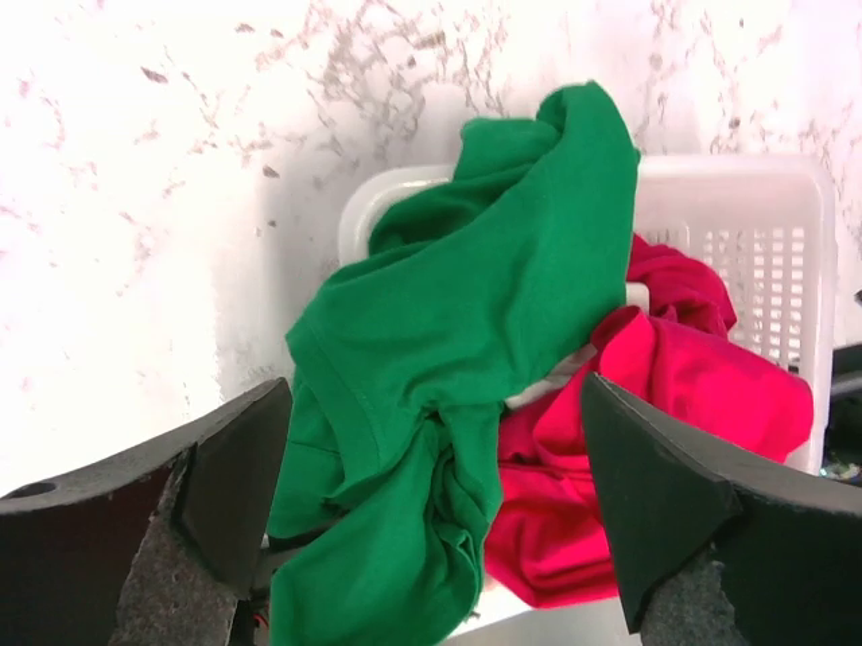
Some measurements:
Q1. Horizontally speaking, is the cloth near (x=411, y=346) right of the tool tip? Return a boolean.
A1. False

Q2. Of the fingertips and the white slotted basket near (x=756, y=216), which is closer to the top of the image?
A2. The white slotted basket near (x=756, y=216)

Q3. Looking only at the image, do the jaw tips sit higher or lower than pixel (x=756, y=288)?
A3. Lower

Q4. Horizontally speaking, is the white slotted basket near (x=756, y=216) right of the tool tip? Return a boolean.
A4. True

